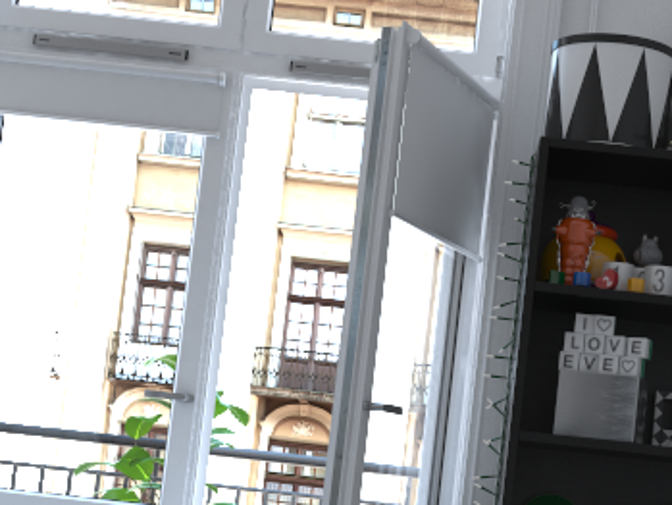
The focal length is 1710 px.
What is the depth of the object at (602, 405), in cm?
356.4
